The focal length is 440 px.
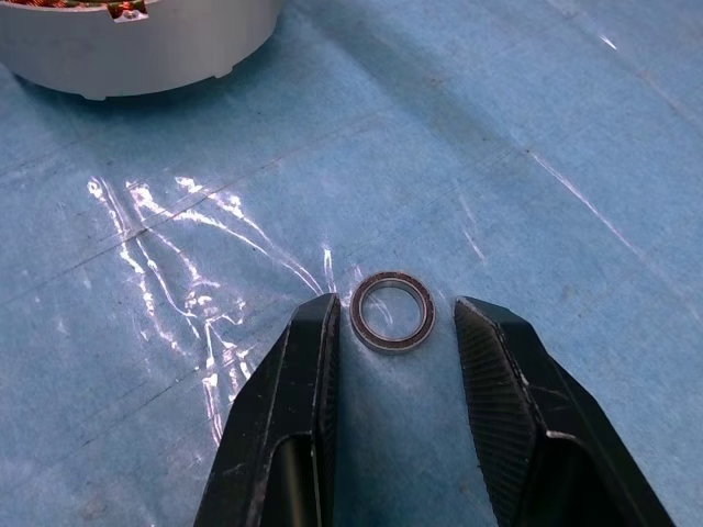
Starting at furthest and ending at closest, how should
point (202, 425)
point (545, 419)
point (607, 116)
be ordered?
point (607, 116) > point (202, 425) > point (545, 419)

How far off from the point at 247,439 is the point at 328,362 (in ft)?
0.062

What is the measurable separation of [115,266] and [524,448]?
9.9 cm

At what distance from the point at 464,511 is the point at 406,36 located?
0.495 feet

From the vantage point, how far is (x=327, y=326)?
0.080 meters

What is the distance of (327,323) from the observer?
0.266 feet

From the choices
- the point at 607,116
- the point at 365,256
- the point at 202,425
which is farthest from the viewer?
the point at 607,116

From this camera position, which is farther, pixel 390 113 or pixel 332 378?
pixel 390 113

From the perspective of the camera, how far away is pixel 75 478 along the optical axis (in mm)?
87

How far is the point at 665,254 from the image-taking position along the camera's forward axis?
0.404ft

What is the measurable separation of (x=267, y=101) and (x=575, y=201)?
9.9 cm

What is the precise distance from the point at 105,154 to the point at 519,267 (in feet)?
0.392

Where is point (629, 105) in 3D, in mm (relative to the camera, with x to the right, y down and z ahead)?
(101, -57, 152)

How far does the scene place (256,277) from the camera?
0.360ft

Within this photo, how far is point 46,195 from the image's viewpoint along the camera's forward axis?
116mm

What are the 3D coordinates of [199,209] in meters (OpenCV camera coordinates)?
(-0.039, -0.016, 0.117)

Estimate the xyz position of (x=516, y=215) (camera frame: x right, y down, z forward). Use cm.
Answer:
(4.9, -1.5, 12.5)

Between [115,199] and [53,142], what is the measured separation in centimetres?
2.9

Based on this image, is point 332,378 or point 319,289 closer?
point 332,378

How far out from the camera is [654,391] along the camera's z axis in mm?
104

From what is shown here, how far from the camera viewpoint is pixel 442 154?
0.134m

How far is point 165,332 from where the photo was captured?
0.334 ft
